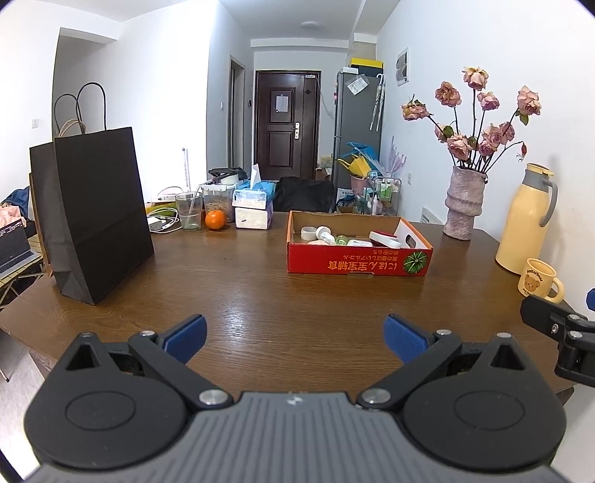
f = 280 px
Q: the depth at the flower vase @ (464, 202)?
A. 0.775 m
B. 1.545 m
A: A
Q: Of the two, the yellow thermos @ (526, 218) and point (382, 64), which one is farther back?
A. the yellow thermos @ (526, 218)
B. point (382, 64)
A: B
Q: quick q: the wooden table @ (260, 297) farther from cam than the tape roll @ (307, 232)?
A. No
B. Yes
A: A
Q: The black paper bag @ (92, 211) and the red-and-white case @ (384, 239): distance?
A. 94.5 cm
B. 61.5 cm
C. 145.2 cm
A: B
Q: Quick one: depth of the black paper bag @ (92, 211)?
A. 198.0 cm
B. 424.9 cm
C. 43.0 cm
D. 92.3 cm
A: C
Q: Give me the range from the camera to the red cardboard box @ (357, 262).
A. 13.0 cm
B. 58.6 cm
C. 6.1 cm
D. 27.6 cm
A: B
